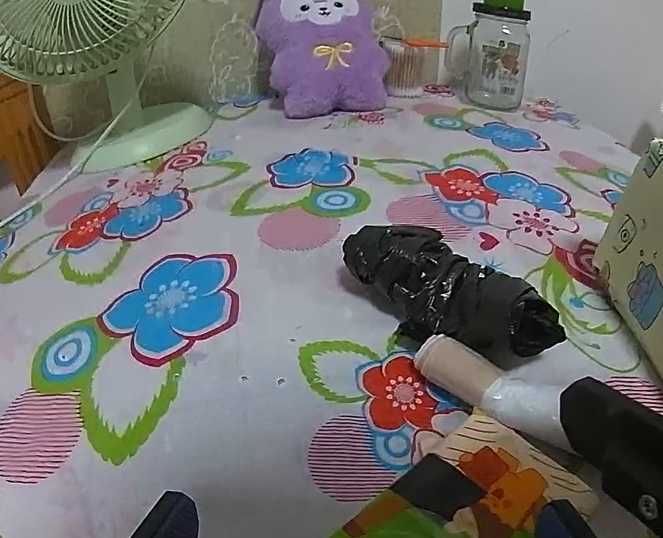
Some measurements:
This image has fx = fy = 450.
Query: Could you estimate how far pixel (x=13, y=293) is from the camera? I need it in millimetres. Leave out the unit.
Result: 272
Query: Could you estimate how far pixel (x=116, y=65) is from the camera? I need it in millimetres. Leave out the unit.
Result: 374
Query: Could you estimate how far pixel (x=262, y=94) is from the camera? I need it in millimetres. Leave out the unit.
Result: 602
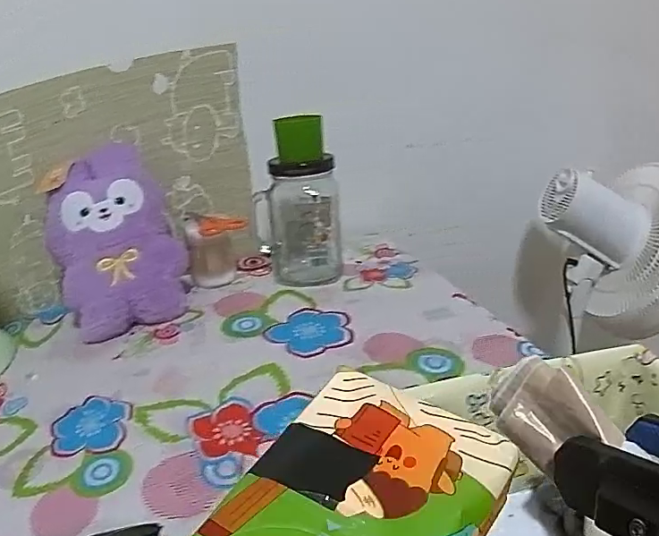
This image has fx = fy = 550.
Query: Could you estimate how far pixel (x=364, y=297) is from the camera? I need it in millimetres. Leave out the unit.
Result: 582
Query: Could you estimate how far pixel (x=17, y=225) is from the camera? I need it in millimetres. Leave out the unit.
Result: 599
Query: Could you estimate how far pixel (x=364, y=531) is from the camera? I need it in millimetres. Leave out the unit.
Result: 101
